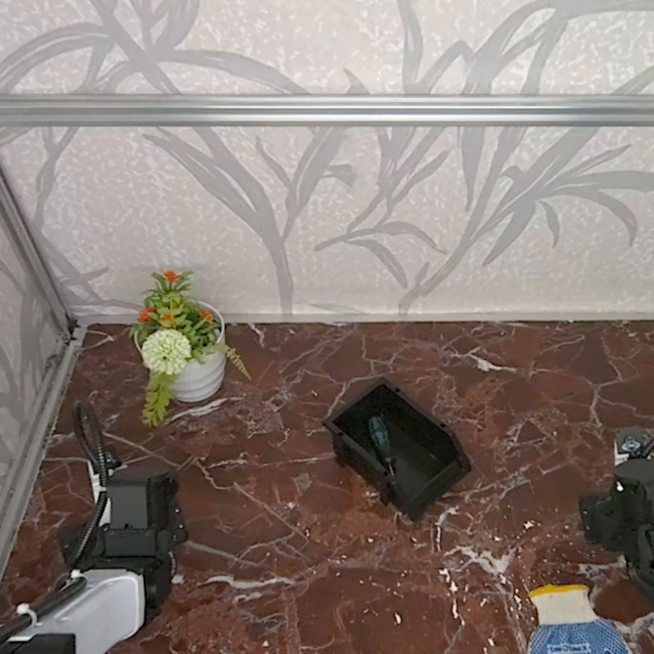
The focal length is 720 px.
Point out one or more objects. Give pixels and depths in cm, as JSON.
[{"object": "potted artificial plant", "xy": [178, 337], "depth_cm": 99.0}]
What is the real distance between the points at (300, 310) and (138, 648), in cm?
61.5
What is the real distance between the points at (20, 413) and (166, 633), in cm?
48.8
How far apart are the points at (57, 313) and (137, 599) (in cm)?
73.9
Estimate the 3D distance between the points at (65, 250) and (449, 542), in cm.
76.1
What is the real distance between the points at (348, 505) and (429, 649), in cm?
22.4
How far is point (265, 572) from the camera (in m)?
0.946
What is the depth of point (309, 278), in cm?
121.5
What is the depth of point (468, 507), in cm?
100.8
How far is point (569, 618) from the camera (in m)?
0.897
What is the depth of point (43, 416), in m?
1.155
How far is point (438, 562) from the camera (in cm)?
95.4
